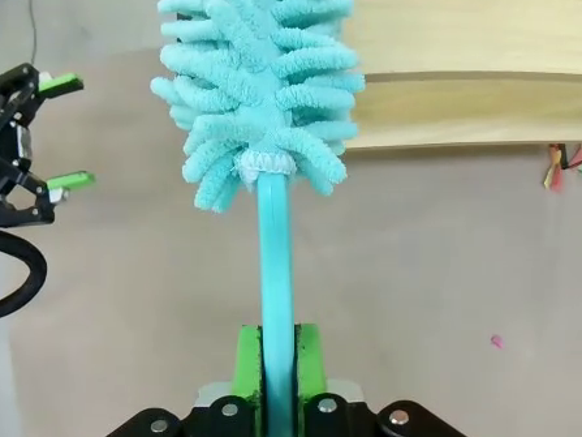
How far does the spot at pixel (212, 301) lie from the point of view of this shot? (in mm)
That's 582 mm.

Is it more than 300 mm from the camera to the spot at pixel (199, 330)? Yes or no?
Yes.

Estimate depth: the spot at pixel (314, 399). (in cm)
It's roughly 11.0 cm from the lens.

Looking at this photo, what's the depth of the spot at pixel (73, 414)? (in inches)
I'd say 23.0 in.

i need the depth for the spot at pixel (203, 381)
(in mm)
Maybe 577 mm.

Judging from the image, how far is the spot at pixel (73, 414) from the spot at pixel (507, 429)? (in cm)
roughly 60.3 cm

